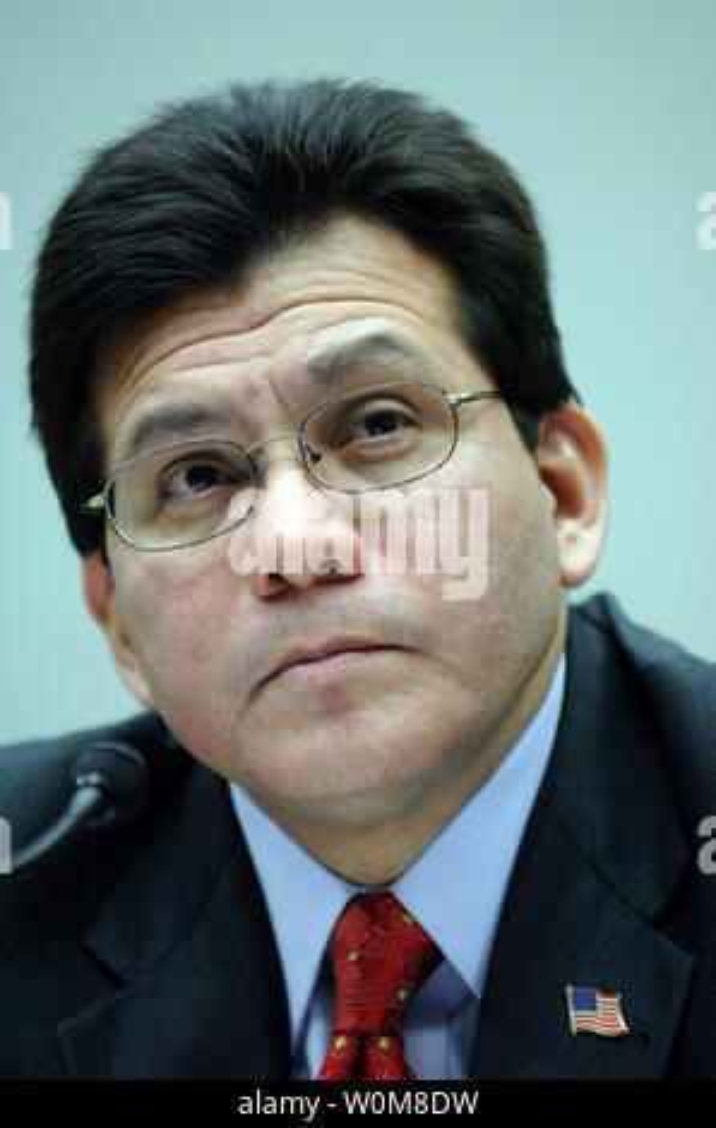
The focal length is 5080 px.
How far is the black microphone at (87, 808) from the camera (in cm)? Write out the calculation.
Edge pixels: (0, 834), (147, 765)
True span parallel to the image plane ~ 5.4 cm
Span in the image = sqrt((147 - 0)**2 + (834 - 765)**2) = 162 px
Depth = focal length * true span / span in the image = 5080 * 5.4 / 162 = 169.3 cm
